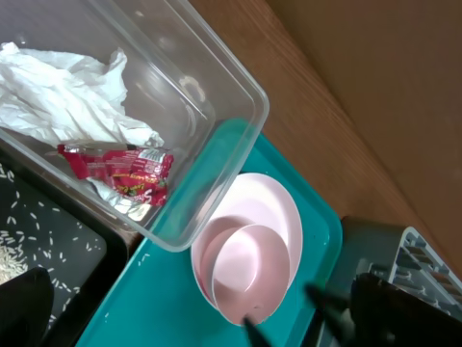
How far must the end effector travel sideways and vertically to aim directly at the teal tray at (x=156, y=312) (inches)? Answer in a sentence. You'd go 2.1 inches left and 9.0 inches down.
